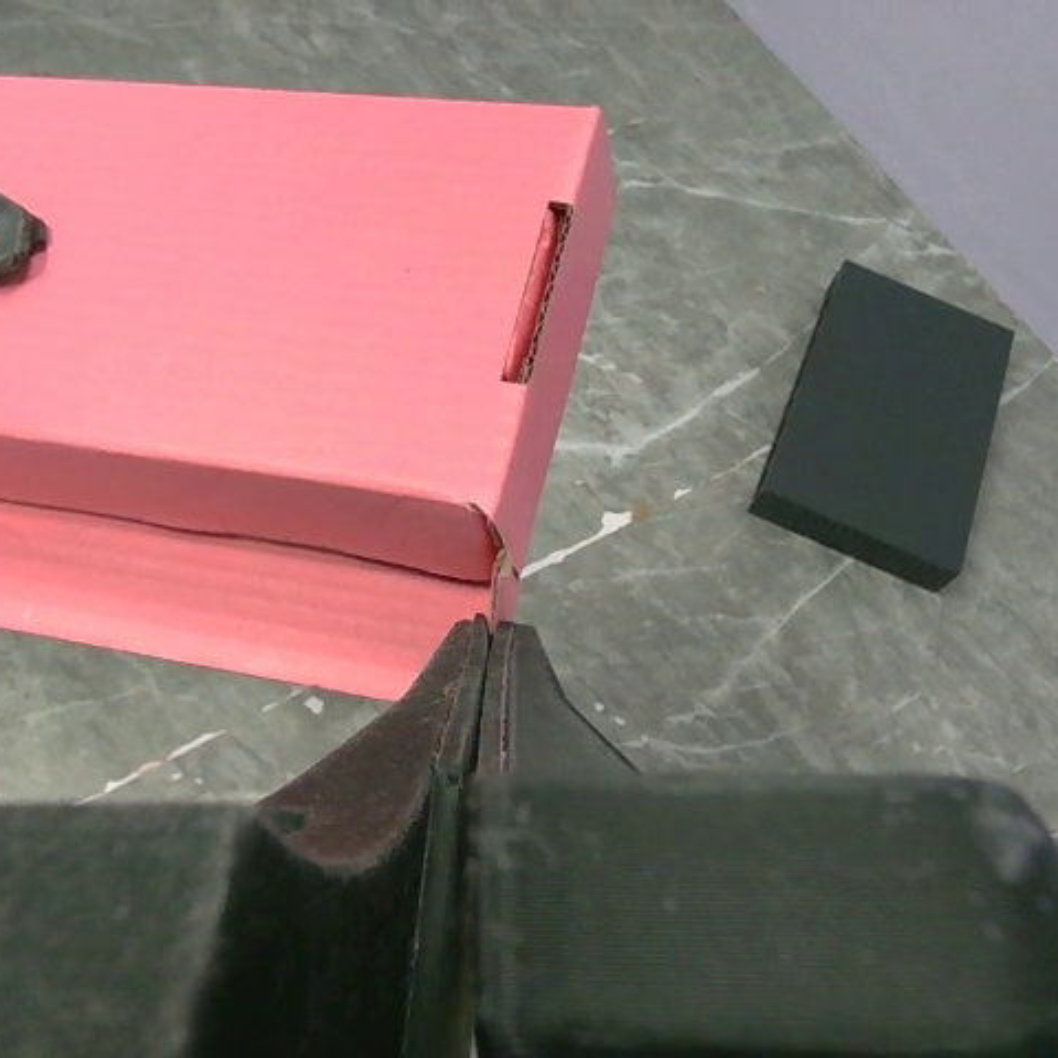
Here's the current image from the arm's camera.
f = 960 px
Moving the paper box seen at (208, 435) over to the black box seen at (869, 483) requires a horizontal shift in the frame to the right.
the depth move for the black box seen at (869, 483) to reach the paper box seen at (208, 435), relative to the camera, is closer
